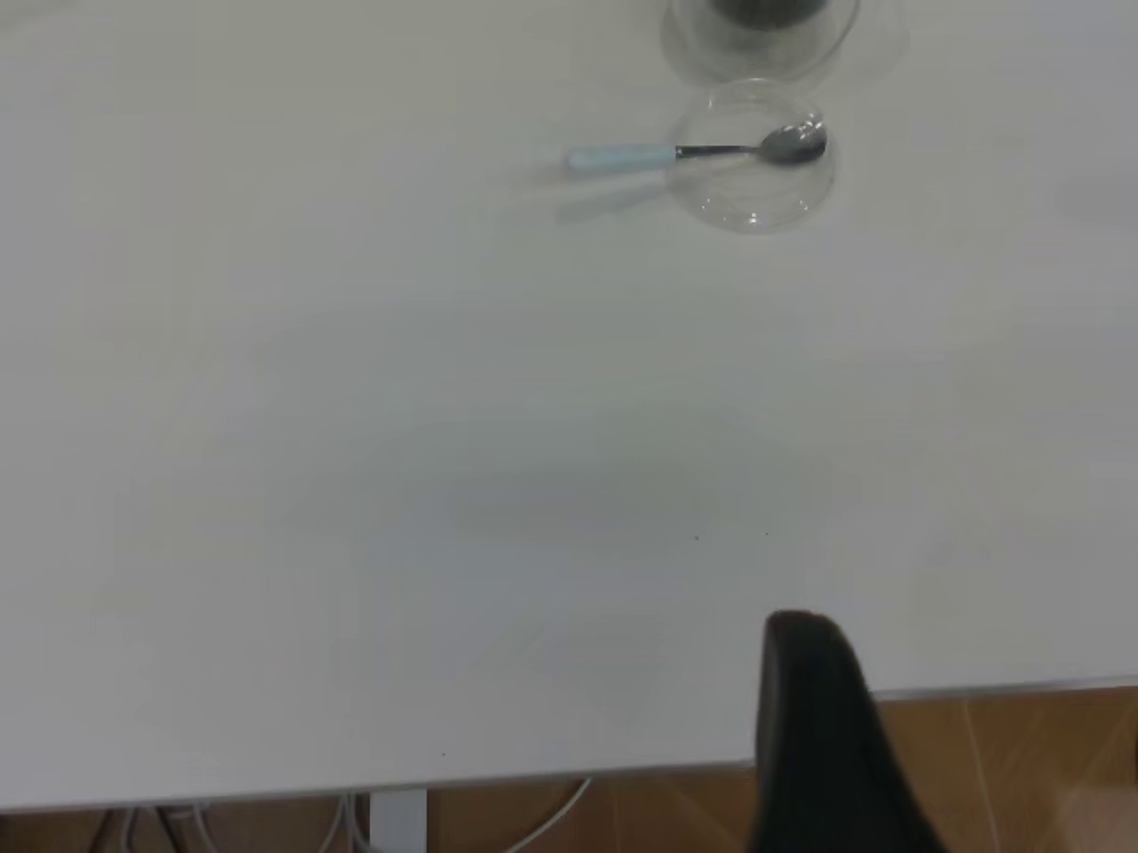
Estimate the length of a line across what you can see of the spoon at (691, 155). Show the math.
True span: about 13.3 cm
Opposite edges: (574, 170), (826, 139)
Apparent span = sqrt((826 - 574)^2 + (170 - 139)^2) = 254 px
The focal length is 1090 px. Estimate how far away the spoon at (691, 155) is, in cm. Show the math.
Depth = focal length * true span / apparent span = 1090 * 13.3 / 254 = 57.1 cm
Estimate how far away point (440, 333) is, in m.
0.53
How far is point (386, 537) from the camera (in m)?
0.49
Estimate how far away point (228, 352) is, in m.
0.53
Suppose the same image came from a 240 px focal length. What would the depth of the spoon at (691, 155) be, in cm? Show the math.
Depth = focal length * true span / apparent span = 240 * 13.3 / 254 = 12.6 cm
